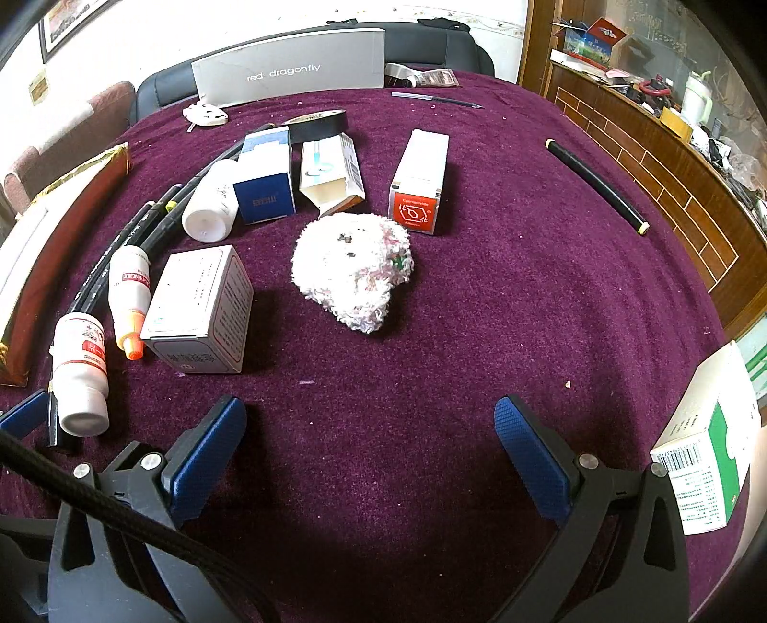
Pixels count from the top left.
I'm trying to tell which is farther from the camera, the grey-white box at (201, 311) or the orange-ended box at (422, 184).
the orange-ended box
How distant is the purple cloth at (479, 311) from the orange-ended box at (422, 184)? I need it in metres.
about 0.075 metres
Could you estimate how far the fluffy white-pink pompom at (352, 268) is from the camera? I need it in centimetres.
about 11.8 centimetres
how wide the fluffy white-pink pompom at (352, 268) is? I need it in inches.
about 1.9 inches
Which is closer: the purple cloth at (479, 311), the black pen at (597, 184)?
the purple cloth
